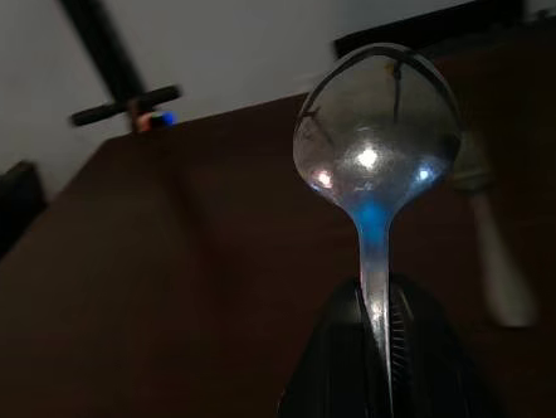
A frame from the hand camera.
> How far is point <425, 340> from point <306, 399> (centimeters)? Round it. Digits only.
2
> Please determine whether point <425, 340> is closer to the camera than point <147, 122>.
Yes.
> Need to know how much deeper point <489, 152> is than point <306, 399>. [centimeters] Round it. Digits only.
27
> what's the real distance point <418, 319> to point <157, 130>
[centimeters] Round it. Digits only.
58
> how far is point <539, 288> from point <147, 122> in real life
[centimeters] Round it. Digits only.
52
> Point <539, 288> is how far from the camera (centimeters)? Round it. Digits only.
23
